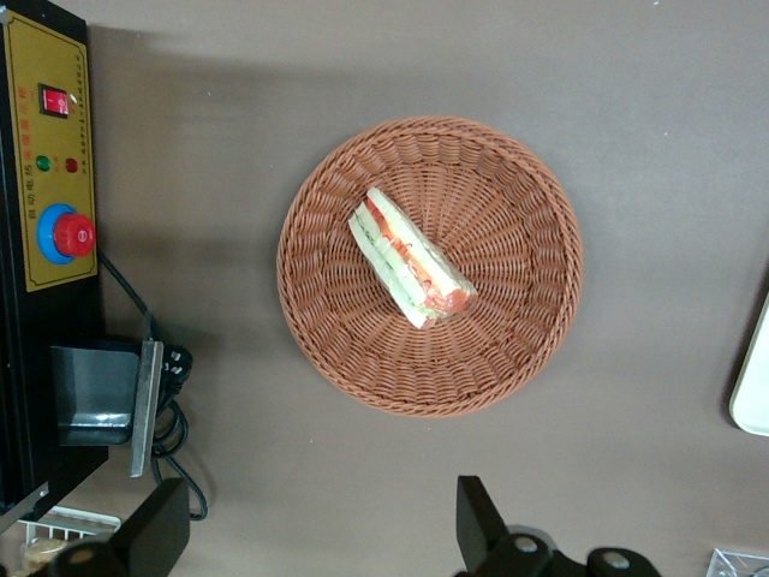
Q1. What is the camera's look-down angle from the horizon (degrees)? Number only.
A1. 78

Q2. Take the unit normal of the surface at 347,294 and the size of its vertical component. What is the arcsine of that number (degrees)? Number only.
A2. 90

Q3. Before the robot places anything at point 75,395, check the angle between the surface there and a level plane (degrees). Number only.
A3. 18

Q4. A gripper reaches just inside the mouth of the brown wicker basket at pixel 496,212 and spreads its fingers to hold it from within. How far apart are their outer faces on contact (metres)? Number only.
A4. 0.275

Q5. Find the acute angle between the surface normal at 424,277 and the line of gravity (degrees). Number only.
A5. 34

